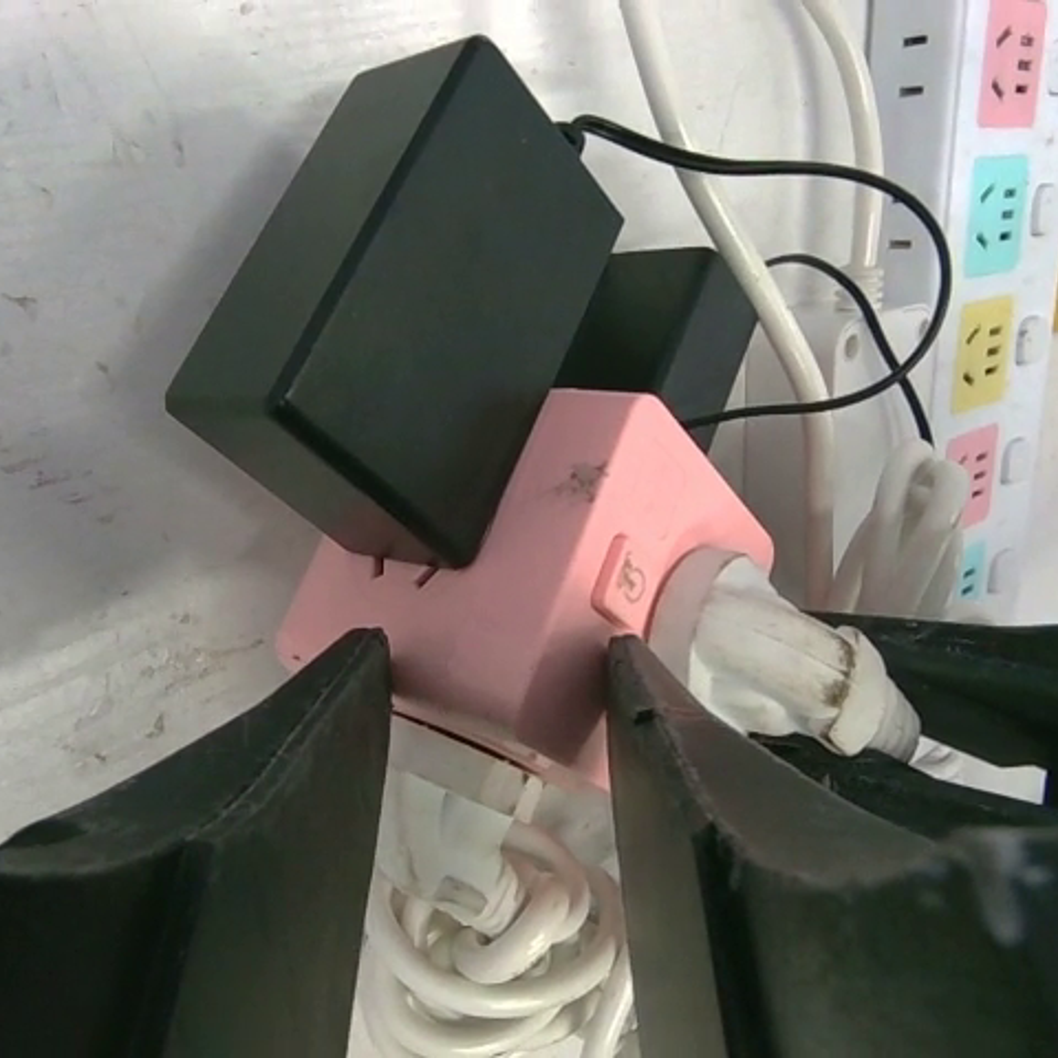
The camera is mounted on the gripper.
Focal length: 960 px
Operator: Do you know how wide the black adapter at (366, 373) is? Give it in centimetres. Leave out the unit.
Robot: 5.2
